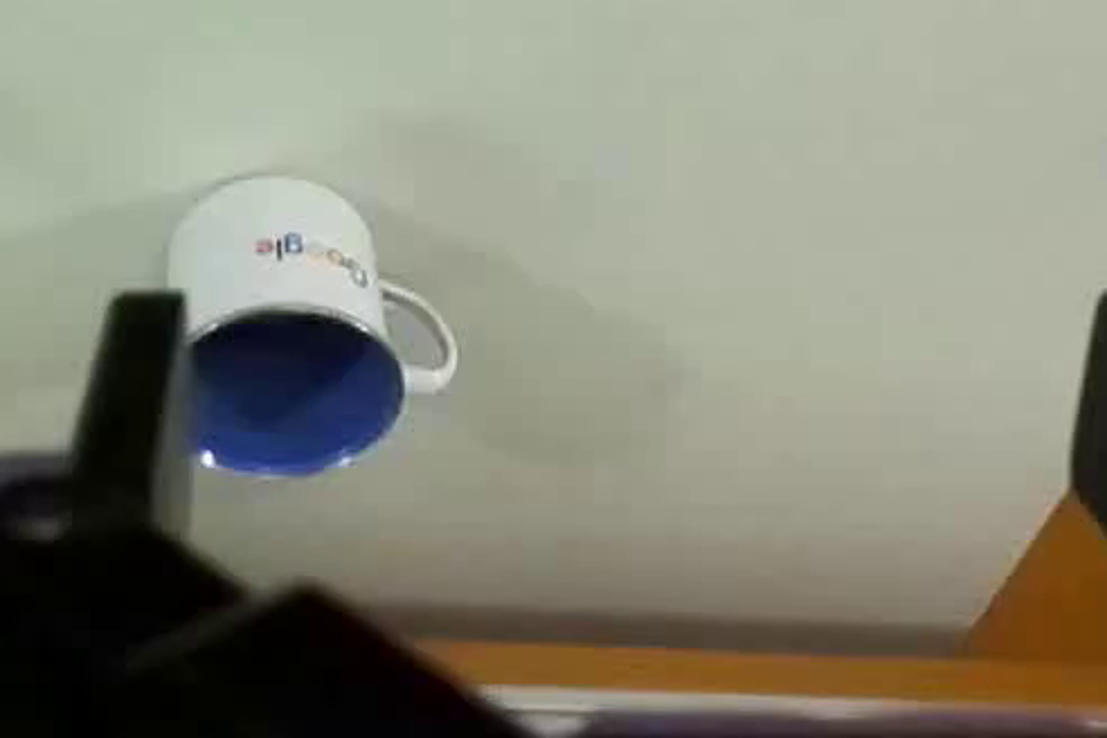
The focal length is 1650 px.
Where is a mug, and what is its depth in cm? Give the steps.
Location: (300, 383)
Edges: (185, 217), (369, 447)
Size in the image = √((369 − 185)² + (447 − 217)²) = 295 px
Physical size ≈ 12.3 cm
Depth = focal length × physical size ÷ size in the image = 1650 × 12.3 ÷ 295 = 68.8 cm
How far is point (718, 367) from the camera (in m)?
0.792
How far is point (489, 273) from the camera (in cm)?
74.0
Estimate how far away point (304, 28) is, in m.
0.647
